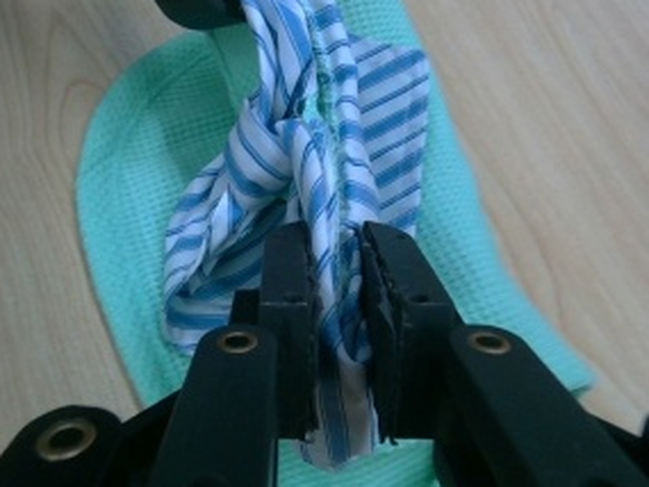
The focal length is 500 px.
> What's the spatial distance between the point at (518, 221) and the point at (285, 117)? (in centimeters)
approx. 12.4cm
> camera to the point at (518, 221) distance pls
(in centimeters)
approx. 19.2cm
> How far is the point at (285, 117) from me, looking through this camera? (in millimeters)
approx. 100mm
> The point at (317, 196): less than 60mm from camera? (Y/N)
N
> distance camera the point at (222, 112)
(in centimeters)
approx. 17.1cm
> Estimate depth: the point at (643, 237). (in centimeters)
approx. 20.8cm
